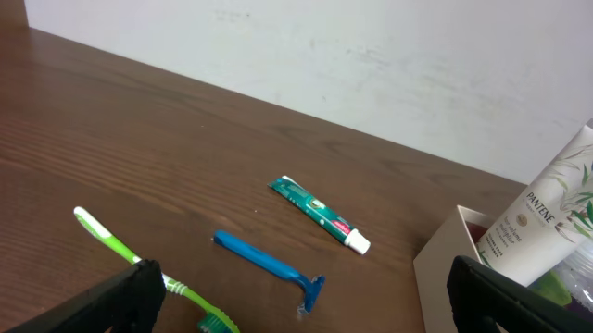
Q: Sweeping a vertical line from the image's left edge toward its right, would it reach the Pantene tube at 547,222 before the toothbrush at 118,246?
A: no
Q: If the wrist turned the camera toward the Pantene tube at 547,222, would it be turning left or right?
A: right
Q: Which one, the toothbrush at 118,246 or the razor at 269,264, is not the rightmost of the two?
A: the toothbrush
